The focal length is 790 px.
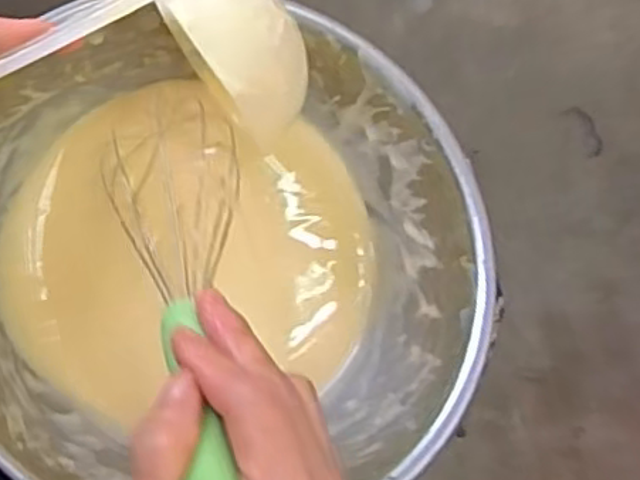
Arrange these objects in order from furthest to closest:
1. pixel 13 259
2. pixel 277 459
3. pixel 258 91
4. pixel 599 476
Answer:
pixel 599 476, pixel 13 259, pixel 258 91, pixel 277 459

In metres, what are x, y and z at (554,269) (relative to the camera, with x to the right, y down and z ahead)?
(0.261, 0.032, 1.033)

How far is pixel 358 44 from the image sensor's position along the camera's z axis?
1.295 feet

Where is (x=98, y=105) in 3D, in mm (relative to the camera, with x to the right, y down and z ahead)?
(-117, -72, 406)

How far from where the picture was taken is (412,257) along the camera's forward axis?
16.42 inches

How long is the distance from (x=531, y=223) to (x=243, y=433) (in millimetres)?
849

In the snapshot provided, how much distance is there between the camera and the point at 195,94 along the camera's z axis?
0.42 m

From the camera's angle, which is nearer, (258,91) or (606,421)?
(258,91)

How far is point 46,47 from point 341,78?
154mm

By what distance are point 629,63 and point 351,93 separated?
774 millimetres

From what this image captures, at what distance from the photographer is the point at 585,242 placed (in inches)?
41.46

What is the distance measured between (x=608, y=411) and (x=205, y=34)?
0.84 metres

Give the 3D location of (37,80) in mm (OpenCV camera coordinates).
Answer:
(-138, -79, 368)

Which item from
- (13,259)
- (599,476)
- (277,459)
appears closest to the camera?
(277,459)

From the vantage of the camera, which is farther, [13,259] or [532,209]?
[532,209]

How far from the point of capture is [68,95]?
39.0 cm

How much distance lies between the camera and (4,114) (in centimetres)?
36.0

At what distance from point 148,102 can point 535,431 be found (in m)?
0.72

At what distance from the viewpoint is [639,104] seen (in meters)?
1.07

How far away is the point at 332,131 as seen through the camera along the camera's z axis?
0.43 meters

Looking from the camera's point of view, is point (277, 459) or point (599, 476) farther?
point (599, 476)

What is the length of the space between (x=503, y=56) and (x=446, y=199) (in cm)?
69.7

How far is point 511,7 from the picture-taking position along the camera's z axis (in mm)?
1065
